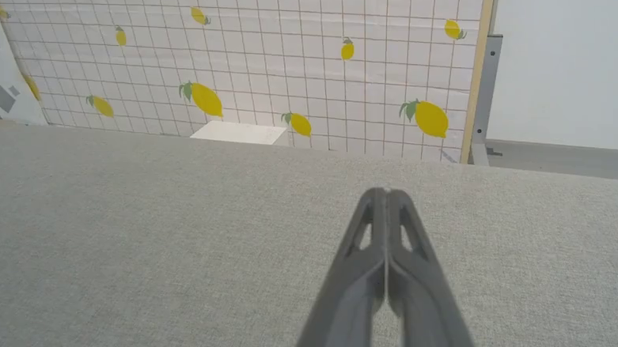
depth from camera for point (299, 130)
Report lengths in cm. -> 103.5 cm
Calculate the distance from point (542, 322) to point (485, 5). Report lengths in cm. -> 69.3 cm
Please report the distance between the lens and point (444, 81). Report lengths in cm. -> 83.8 cm
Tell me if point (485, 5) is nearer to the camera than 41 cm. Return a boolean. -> false
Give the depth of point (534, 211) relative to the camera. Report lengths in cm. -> 33.8 cm
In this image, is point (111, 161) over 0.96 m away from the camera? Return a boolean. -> false
